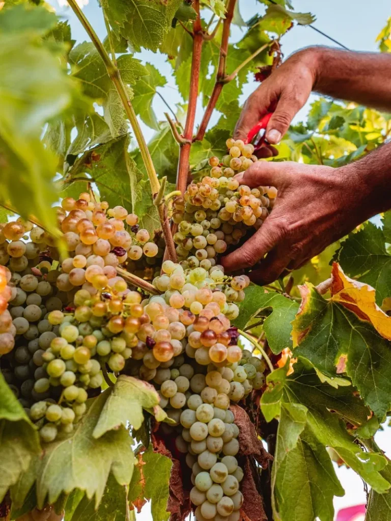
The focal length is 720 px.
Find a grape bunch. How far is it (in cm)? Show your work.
Position in the image: (220, 206)
Edges: (185, 258), (254, 156)
Size in pixels = √((254 - 185)² + (258 - 156)²) = 123 px
Real size ≈ 13.3 cm
Distance = focal length · real size / size in pixels = 720 · 13.3 / 123 = 77.9 cm
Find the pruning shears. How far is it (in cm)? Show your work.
Position in the image: (258, 132)
Edges: (254, 149), (269, 112)
Size in pixels = √((269 - 254)² + (149 - 112)²) = 40 px
Real size ≈ 5.3 cm
Distance = focal length · real size / size in pixels = 720 · 5.3 / 40 = 95.4 cm
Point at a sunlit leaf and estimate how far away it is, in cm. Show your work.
Position in the image: (274, 320)
Edges: (245, 289), (291, 345)
Size in pixels = √((291 - 245)² + (345 - 289)²) = 72 px
Real size ≈ 7.4 cm
Distance = focal length · real size / size in pixels = 720 · 7.4 / 72 = 74.0 cm
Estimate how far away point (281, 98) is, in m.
1.005
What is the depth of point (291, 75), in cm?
102.9
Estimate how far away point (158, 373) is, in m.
0.624
